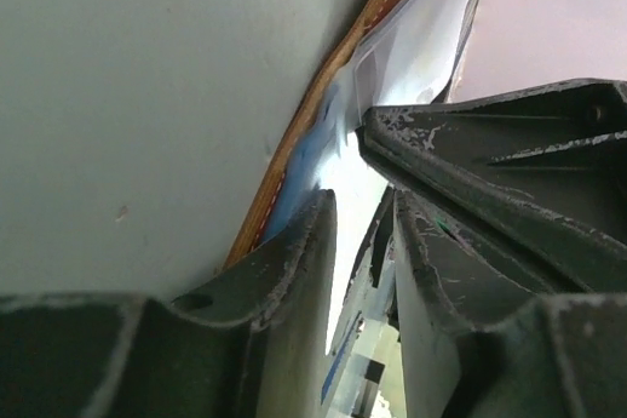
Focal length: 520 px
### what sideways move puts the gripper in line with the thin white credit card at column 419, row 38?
right by 2.0 cm

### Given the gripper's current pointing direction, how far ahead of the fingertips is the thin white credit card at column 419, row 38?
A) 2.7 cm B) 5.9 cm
B)

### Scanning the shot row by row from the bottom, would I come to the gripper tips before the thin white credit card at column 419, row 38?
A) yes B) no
A)

